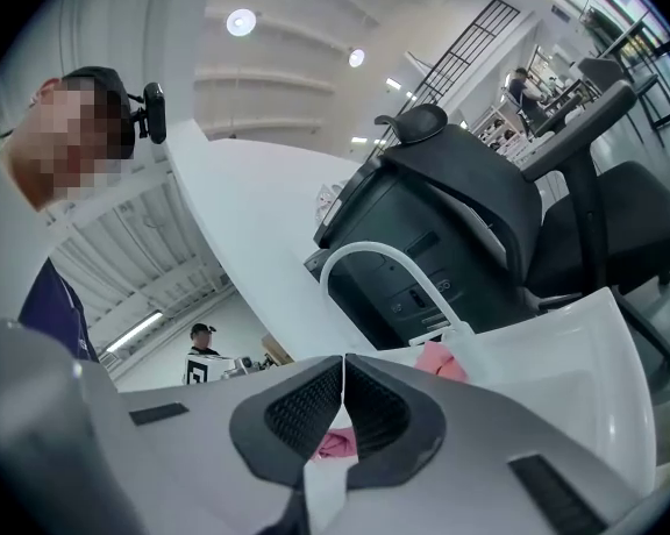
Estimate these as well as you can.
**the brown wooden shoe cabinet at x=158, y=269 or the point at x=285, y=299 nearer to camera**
can't see any brown wooden shoe cabinet

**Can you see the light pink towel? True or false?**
true

